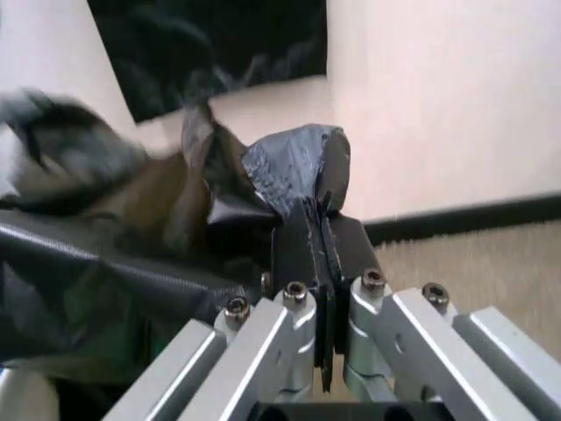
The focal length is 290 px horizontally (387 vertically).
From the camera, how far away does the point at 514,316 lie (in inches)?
22.01

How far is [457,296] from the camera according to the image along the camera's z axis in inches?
24.13

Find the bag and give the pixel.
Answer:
(293, 167)
